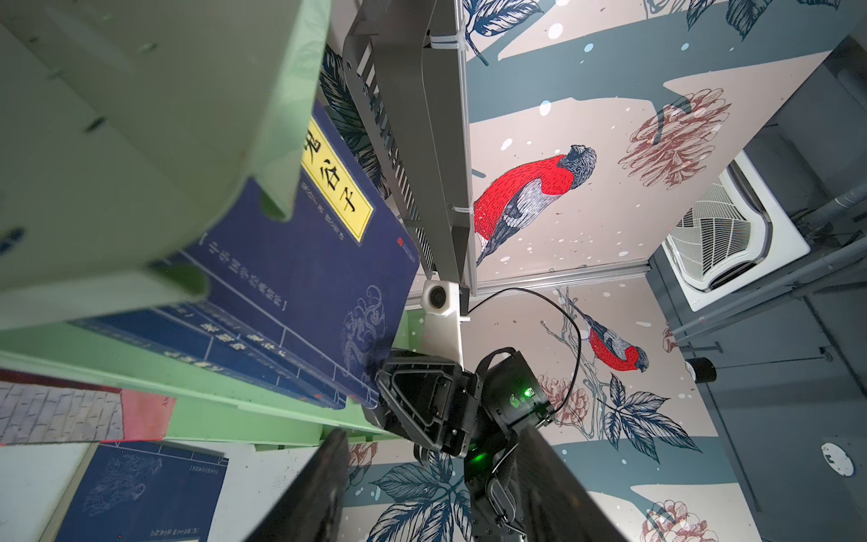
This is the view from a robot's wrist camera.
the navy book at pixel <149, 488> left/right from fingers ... 0.318 metres to the left
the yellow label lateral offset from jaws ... 0.062 metres to the left
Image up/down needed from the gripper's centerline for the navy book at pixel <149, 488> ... down
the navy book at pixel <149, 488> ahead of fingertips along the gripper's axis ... 0.137 metres
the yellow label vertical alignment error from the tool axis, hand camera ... 0.053 metres up
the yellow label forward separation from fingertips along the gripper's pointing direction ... 0.123 metres
